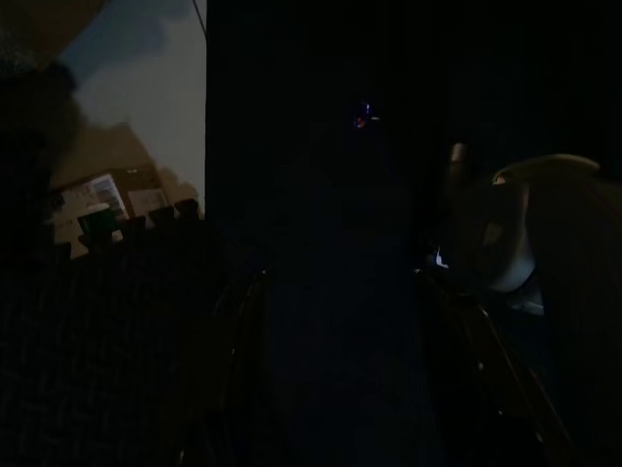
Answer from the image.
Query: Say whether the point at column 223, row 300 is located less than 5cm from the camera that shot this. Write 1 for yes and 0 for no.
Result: 0
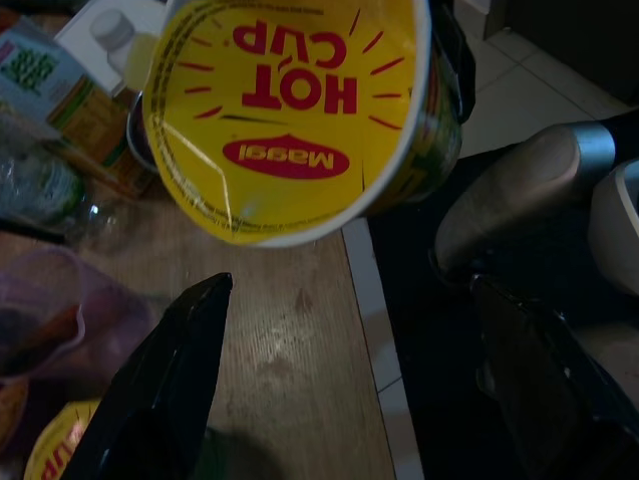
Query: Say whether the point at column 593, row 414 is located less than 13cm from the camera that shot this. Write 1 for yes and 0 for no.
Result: 1
